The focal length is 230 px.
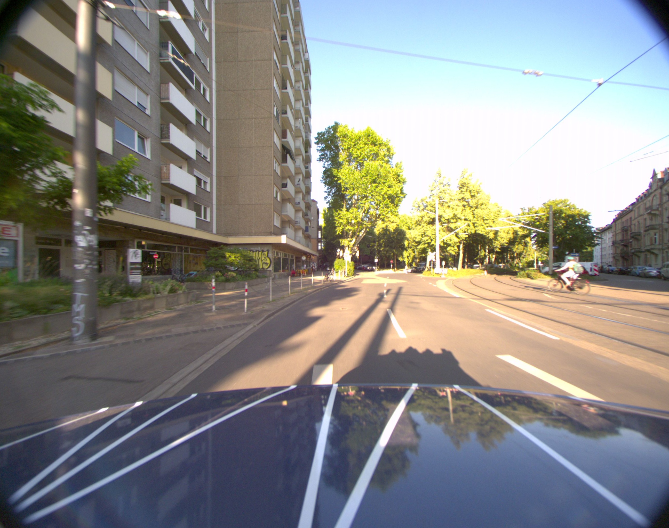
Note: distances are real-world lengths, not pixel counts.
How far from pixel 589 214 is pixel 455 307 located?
4928cm

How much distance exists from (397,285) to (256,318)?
13412 mm

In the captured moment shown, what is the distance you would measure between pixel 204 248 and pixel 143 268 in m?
4.69

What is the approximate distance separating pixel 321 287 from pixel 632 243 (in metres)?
87.1

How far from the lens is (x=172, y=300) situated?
25.8 feet

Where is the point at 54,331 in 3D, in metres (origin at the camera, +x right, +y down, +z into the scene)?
(-5.60, 1.30, 4.68)

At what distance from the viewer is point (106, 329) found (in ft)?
18.3

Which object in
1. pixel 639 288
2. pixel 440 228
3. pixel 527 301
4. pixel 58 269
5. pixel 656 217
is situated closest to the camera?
pixel 527 301

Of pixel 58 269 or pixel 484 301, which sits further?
pixel 58 269

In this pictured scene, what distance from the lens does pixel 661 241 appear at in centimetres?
4358

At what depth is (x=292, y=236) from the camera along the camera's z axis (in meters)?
27.5

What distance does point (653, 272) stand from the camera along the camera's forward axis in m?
28.2

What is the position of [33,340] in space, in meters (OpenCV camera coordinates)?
(-5.62, 1.38, 4.37)

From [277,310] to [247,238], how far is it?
1550 centimetres

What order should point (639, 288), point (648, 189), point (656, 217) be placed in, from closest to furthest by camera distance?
point (639, 288) < point (656, 217) < point (648, 189)

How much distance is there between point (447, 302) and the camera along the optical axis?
960 cm

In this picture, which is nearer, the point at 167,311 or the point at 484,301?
the point at 167,311

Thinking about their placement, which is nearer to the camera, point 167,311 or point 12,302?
point 12,302

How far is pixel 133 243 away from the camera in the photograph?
1385 centimetres

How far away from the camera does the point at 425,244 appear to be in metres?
35.8

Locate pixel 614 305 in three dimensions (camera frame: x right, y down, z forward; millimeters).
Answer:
(10676, 1483, 9006)

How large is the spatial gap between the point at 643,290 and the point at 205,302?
79.7 ft

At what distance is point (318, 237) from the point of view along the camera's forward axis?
213 ft
